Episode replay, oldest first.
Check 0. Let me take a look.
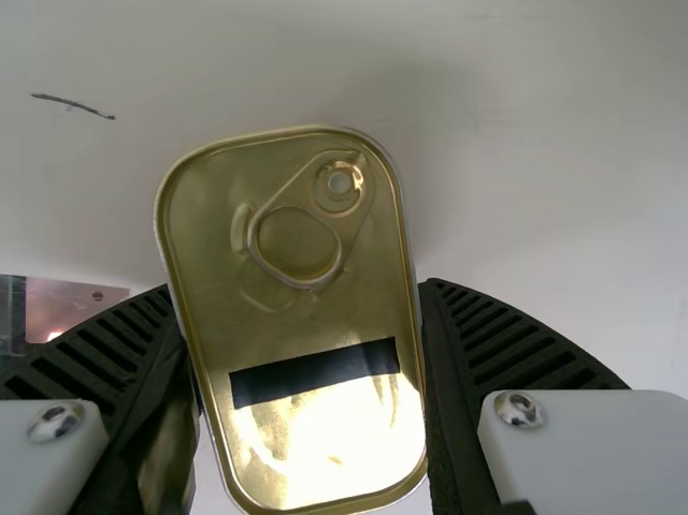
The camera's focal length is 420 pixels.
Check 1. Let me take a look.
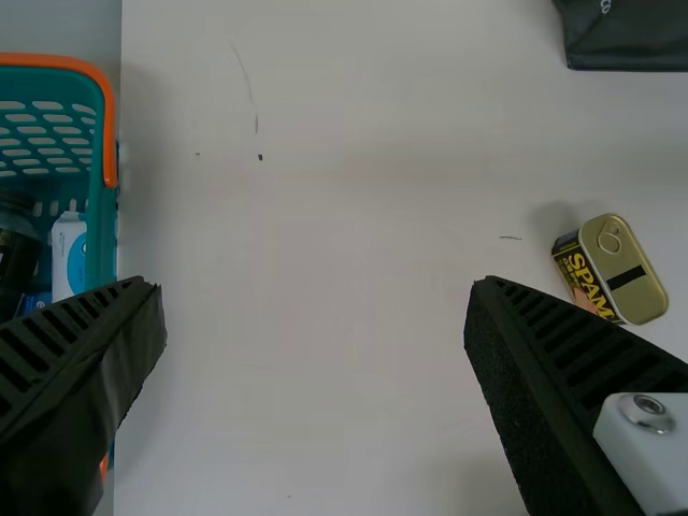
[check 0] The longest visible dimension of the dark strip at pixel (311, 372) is 4.1 centimeters.
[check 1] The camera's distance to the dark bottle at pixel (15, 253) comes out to 43.0 centimeters.
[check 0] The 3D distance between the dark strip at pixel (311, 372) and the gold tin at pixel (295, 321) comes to 1.3 centimeters.
